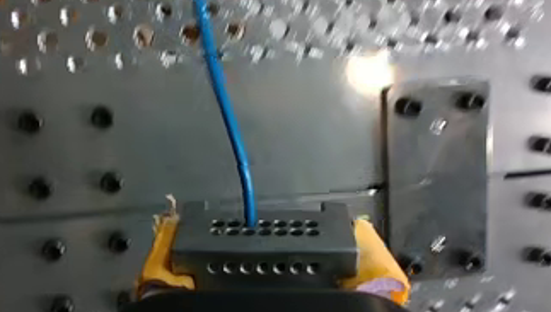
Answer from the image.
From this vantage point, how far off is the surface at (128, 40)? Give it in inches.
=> 8.7in
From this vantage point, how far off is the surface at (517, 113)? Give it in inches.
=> 10.1in
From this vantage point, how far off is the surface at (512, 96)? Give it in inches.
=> 10.0in
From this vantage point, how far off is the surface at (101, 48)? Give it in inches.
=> 8.7in
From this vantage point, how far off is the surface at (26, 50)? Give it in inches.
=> 8.5in
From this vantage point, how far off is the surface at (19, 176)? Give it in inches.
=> 8.9in
